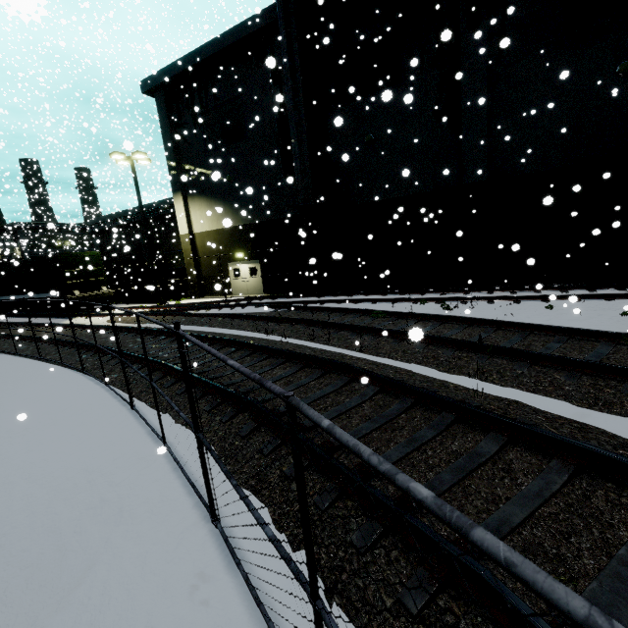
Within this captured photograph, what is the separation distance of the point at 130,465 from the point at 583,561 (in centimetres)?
509

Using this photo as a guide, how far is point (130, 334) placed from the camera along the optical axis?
514 inches

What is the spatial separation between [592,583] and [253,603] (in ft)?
8.23

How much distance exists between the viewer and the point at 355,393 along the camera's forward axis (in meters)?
5.66

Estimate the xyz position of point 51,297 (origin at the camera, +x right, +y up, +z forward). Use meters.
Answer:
(-17.14, 1.06, 20.50)

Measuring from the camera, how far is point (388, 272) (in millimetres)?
6891

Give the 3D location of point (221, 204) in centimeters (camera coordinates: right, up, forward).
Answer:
(-666, 786, 2255)

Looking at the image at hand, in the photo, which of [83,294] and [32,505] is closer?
[32,505]

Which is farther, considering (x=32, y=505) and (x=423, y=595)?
(x=32, y=505)

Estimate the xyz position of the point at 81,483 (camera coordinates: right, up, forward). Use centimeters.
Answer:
(-308, -224, 416)

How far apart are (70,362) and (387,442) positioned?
10.5 metres

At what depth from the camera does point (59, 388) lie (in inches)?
312

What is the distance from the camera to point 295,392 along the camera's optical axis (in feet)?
19.5

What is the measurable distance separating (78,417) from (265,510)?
4.91 metres

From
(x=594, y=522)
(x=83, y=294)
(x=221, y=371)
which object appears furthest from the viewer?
(x=83, y=294)

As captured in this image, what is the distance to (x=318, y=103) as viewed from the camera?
58.1 feet

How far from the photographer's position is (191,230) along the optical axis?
24.3m

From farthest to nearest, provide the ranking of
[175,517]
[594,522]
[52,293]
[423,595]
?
1. [52,293]
2. [175,517]
3. [594,522]
4. [423,595]

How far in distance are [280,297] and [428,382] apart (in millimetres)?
12878

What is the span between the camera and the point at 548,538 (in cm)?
267

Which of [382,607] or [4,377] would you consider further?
[4,377]

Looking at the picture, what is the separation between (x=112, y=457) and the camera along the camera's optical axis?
465 cm

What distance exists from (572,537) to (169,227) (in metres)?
31.0
